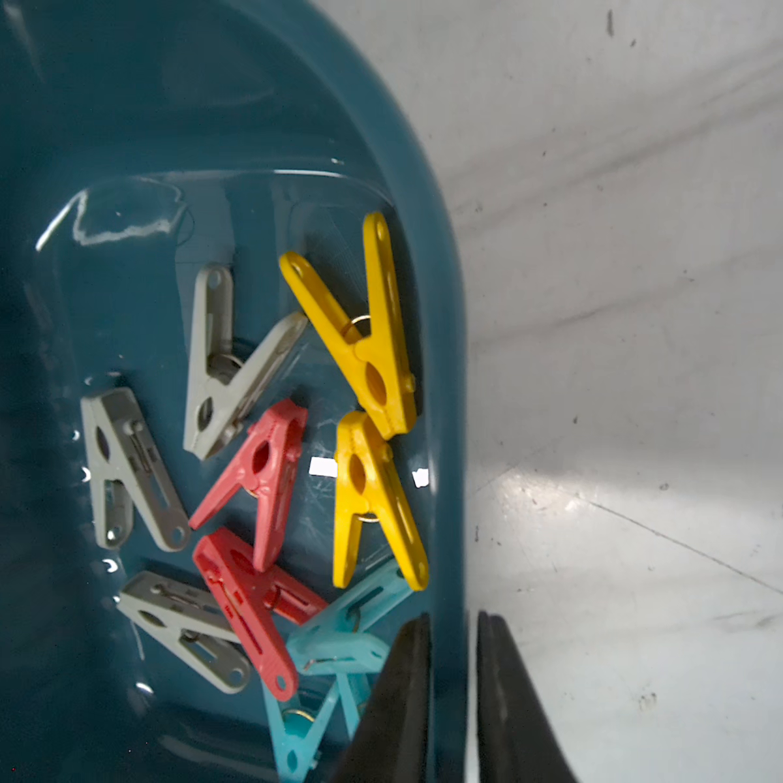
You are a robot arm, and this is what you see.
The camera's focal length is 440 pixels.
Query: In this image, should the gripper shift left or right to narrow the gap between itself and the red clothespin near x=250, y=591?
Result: Left.
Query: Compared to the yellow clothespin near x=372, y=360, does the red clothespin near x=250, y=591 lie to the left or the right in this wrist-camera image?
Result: Left.
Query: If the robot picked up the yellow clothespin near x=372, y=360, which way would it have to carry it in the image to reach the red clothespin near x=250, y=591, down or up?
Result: Down.
